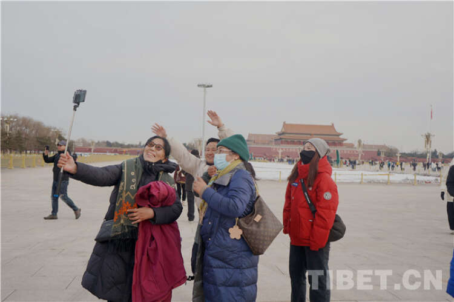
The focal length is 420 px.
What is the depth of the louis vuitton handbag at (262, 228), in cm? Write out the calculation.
Edge pixels: (258, 195), (256, 255)
Actual span ≈ 42.1 cm
Span in the image = √((258 − 256)² + (255 − 195)²) = 60 px
Distance = focal length × actual span ÷ span in the image = 420 × 42.1 ÷ 60 = 294.7 cm
